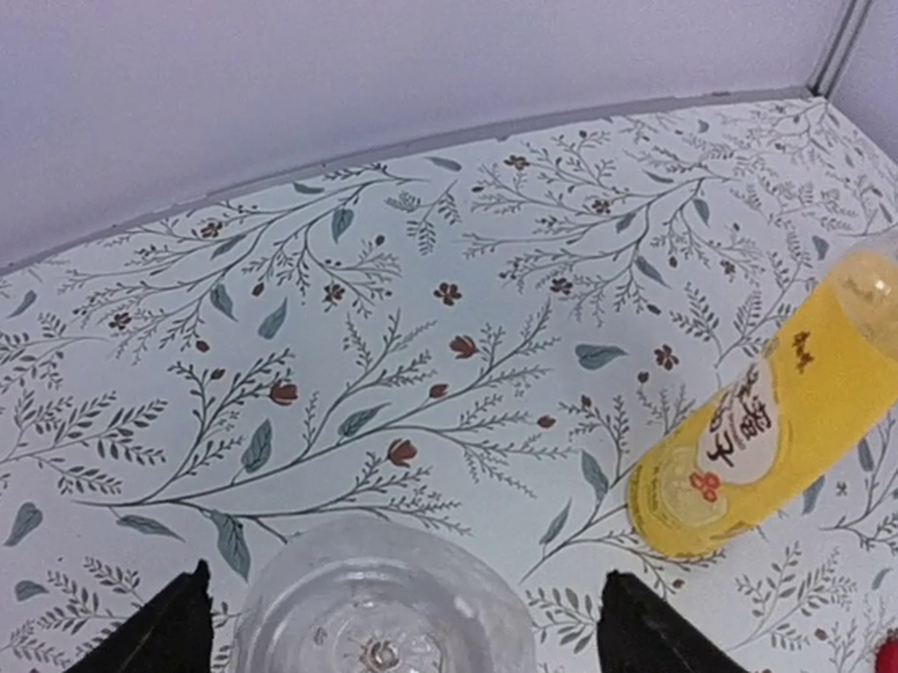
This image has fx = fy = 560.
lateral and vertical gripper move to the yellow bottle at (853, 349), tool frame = 128mm to the right, then 28mm up
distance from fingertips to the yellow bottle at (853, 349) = 139mm
